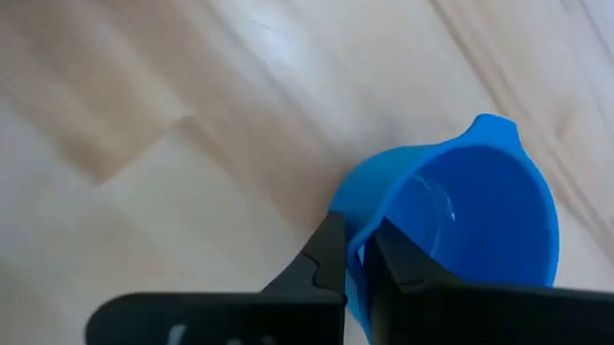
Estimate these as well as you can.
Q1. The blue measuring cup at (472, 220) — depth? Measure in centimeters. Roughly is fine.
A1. around 14cm

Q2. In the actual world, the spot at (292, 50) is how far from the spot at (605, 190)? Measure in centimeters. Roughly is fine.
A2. around 18cm

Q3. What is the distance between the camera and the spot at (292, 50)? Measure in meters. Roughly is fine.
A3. around 0.13m

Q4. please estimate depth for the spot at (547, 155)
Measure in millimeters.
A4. around 164mm

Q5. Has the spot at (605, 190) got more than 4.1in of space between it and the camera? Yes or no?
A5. yes

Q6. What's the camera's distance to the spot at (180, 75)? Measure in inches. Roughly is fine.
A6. around 5in

